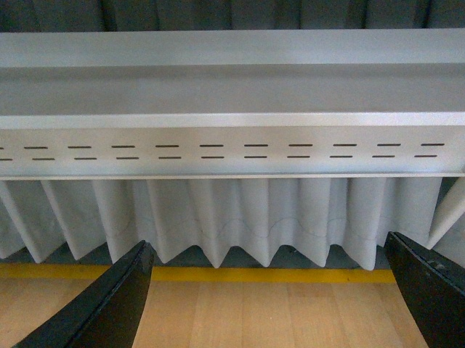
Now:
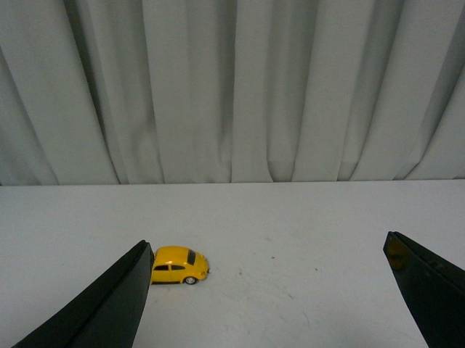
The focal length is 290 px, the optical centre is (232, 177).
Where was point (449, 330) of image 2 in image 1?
on the gripper
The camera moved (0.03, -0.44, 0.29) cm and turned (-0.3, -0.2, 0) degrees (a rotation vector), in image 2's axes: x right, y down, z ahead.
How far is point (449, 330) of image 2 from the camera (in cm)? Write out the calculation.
Same point in image 1: it moves with the camera, so can't triangulate
Depth ≈ 7.5 cm
